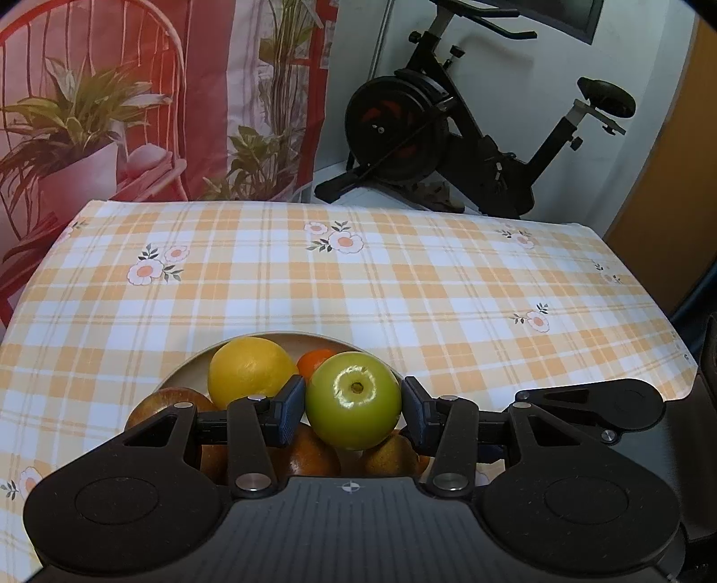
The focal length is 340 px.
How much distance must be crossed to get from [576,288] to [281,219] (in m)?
0.40

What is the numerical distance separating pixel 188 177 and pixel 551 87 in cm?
134.6

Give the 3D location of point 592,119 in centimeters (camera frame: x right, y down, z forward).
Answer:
(96.5, -74.0, 92.5)

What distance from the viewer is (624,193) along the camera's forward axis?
99.6cm

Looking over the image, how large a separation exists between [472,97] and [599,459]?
5.109ft

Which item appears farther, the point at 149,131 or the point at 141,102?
the point at 149,131

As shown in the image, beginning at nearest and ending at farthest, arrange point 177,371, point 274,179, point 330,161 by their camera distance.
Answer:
point 177,371 < point 274,179 < point 330,161

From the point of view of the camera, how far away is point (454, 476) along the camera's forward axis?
6.2cm

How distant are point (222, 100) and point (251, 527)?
699 mm

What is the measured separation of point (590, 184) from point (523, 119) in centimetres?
39.6

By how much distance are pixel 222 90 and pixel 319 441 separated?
64.8 cm

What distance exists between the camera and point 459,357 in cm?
28.1

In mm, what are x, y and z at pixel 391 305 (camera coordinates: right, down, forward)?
(37, 1, 311)

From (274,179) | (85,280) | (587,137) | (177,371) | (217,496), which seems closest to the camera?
(217,496)

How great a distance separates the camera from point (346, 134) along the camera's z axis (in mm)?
1377

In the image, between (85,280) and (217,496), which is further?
(85,280)

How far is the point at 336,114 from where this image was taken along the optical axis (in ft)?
4.48

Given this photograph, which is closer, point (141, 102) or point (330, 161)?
point (141, 102)

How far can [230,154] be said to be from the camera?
2.124 feet

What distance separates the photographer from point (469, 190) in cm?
121.0

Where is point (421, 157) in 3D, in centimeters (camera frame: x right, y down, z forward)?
(28.5, -59.0, 123.8)

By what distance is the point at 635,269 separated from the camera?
0.66 metres

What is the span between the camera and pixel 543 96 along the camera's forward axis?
1.00m
